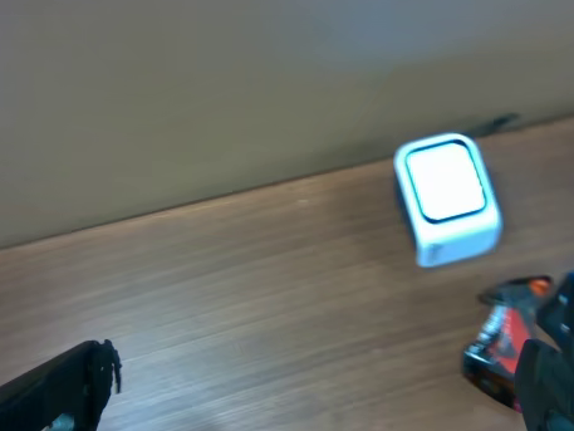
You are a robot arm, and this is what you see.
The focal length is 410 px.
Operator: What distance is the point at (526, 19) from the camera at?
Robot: 39.6 cm
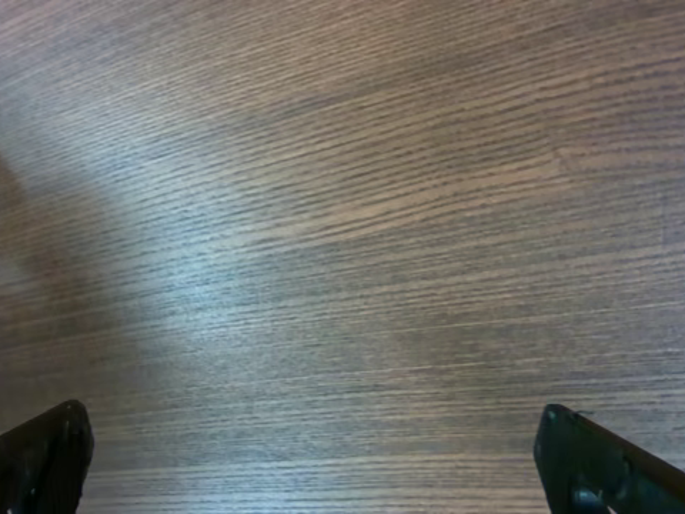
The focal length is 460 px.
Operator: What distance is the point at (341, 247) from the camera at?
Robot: 17.8 cm
